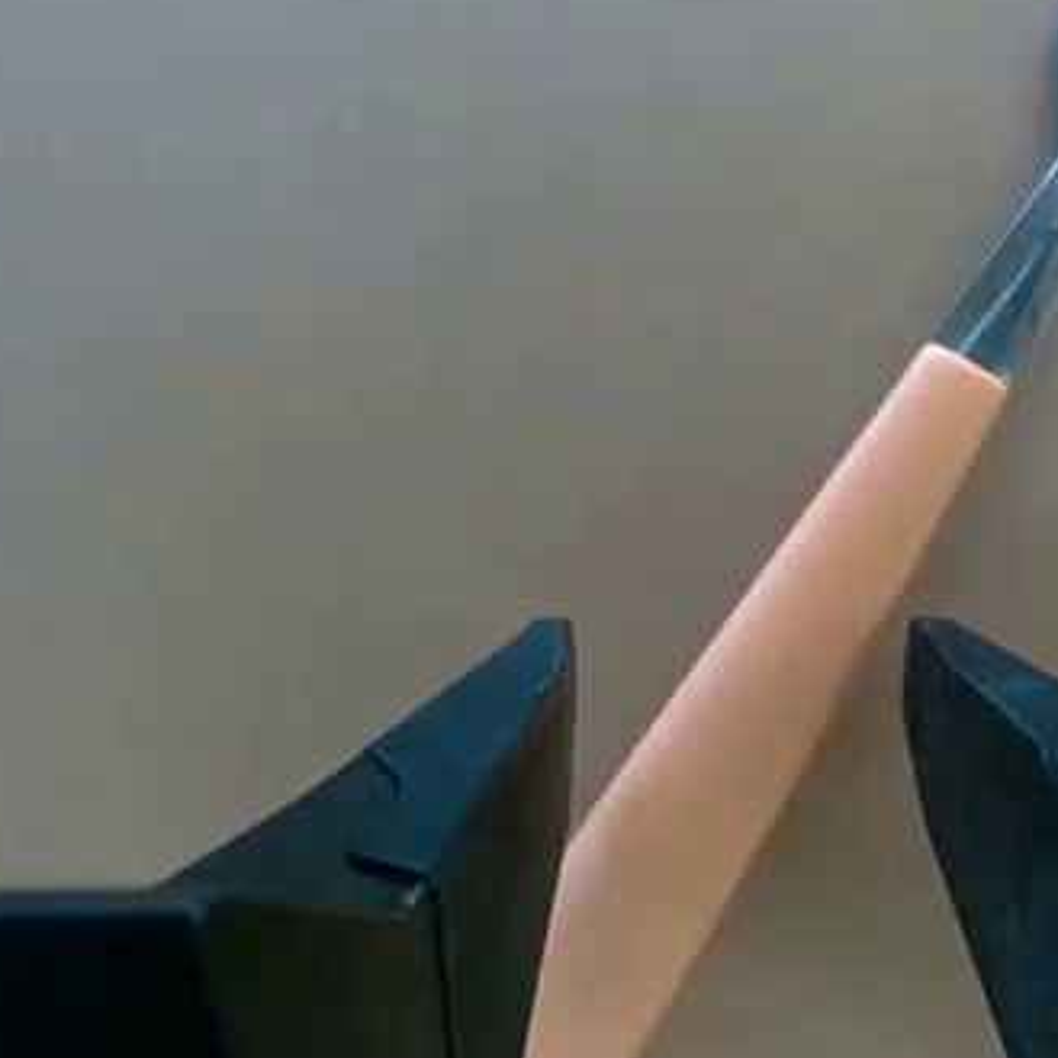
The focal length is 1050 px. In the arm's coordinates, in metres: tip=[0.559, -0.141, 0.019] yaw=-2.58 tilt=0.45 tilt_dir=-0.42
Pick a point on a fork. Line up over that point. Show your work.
Fork: pixel (776, 664)
Spot straight below the gripper: (786, 672)
Error right in the picture ≈ -0.001 m
Error up in the picture ≈ 0.001 m
Picture right, in the arm's axes = (cos(yaw), sin(yaw)) = (cos(-2.58), sin(-2.58)) = (-0.846, -0.533)
Picture up, in the arm's axes = (-sin(yaw), cos(yaw)) = (0.533, -0.846)
Move = error right × picture right + error up × picture up = -0.001 × (-0.846, -0.533) + 0.001 × (0.533, -0.846) = (0.001, 0.000) m
Target = tip + move = (0.559, -0.141) + (0.001, 0.000) = (0.560, -0.141) m
Distance to move = √(0.001² + 0.000²) = 0.001 m
Lined up already (within 0.02 m)? 0.001 < 0.02, so yes
